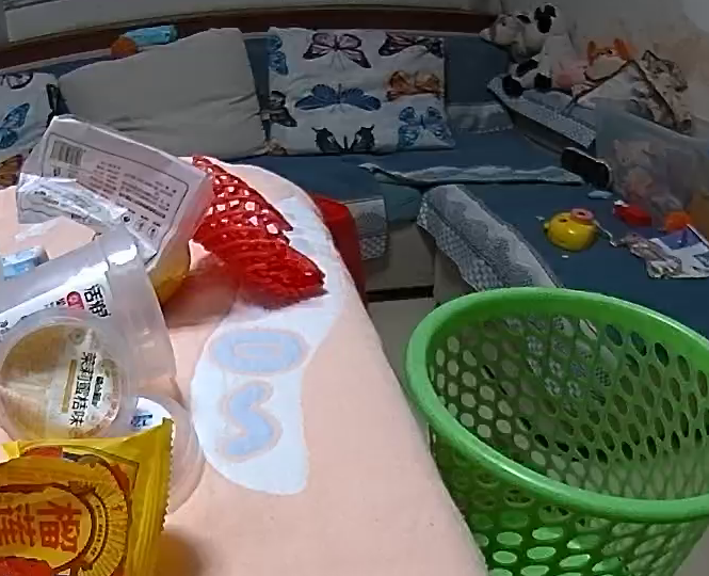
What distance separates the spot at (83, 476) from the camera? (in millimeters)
210 millimeters.
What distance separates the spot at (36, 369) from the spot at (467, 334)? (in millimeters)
339 millimeters.
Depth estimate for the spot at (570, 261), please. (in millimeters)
1307 millimeters.
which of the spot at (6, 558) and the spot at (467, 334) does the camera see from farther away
The spot at (467, 334).
